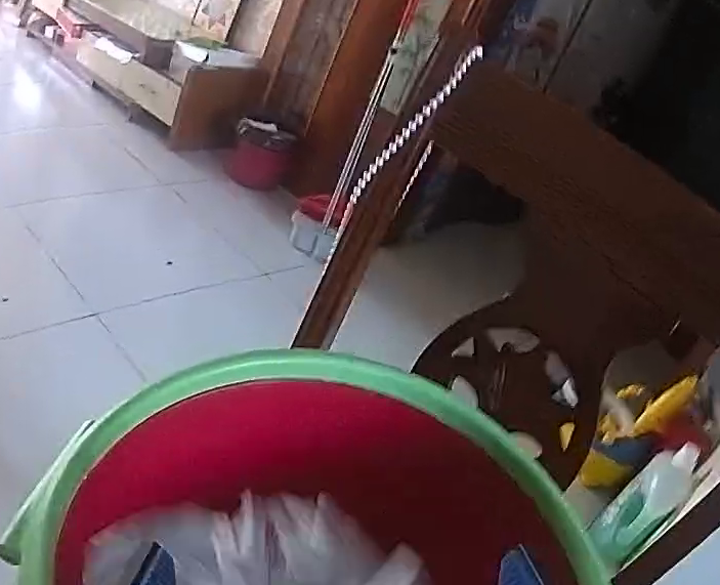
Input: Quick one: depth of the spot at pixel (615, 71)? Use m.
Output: 3.06 metres.
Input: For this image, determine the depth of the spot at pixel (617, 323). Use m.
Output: 0.45 metres.
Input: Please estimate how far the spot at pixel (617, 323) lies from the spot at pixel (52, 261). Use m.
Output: 1.53 metres.
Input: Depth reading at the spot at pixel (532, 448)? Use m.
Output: 0.48 metres.
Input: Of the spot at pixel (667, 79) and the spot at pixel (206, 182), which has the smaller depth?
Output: The spot at pixel (206, 182).
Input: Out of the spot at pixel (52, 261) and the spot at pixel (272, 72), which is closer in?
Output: The spot at pixel (52, 261).
